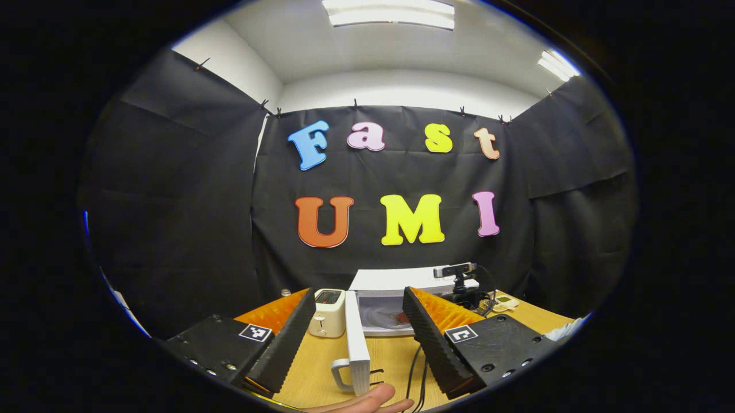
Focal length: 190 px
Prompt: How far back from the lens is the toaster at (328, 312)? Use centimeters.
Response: 45.6 centimeters

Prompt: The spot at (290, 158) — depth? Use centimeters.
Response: 94.7 centimeters

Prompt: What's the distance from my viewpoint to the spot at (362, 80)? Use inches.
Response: 60.7 inches

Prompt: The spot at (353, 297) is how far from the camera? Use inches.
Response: 16.7 inches

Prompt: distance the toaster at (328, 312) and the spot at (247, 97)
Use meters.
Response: 1.324 meters

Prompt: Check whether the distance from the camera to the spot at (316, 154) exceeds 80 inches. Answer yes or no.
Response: no

